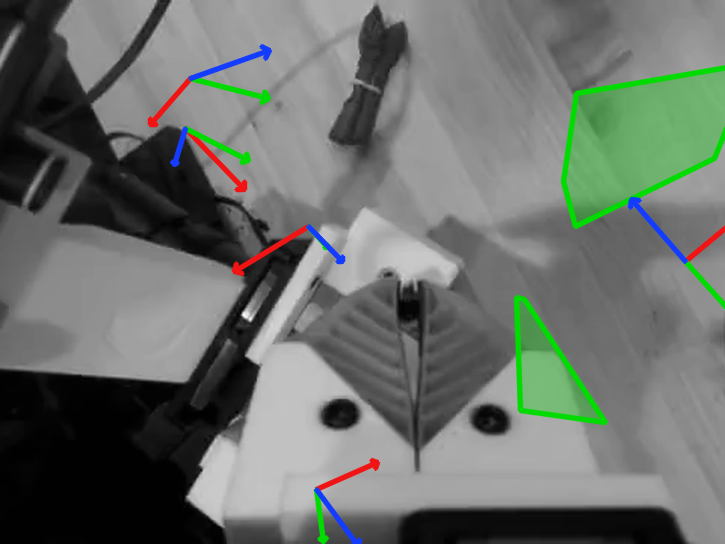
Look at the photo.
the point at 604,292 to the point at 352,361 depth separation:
22 cm
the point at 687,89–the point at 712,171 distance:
6 cm
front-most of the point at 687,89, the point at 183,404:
the point at 183,404
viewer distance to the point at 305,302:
25 cm
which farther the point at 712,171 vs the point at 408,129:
the point at 408,129
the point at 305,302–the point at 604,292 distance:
24 cm
